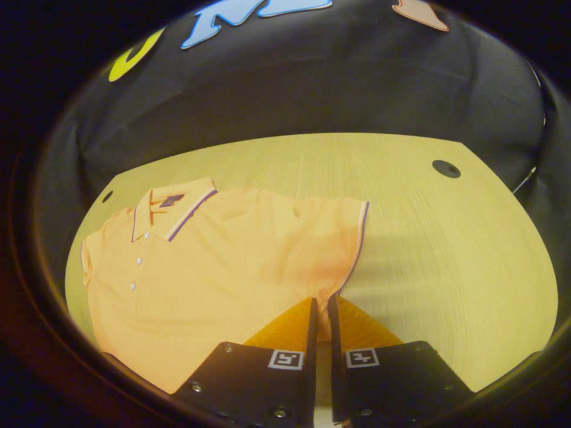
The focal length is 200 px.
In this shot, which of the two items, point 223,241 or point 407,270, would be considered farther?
point 223,241

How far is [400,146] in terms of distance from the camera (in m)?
0.300

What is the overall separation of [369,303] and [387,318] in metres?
0.021

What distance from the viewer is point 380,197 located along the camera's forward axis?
211 millimetres

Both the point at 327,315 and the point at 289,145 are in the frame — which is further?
the point at 289,145

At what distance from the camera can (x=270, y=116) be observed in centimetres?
36.4

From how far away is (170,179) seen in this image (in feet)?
1.179

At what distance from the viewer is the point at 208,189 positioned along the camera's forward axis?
0.908 ft

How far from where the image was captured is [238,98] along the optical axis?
13.24 inches

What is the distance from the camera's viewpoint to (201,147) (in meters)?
0.443

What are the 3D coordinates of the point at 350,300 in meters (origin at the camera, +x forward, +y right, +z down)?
(0.131, 0.049, 0.079)

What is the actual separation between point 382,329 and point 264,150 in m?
0.368

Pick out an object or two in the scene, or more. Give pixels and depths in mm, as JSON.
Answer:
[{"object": "orange shirt", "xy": [226, 261], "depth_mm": 182}]

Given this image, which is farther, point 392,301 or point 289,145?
point 289,145

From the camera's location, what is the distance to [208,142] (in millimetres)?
430

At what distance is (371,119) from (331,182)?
0.762ft

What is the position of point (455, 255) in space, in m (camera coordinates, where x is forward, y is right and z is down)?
(0.127, 0.167, 0.048)

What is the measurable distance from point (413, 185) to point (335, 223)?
13.8 cm
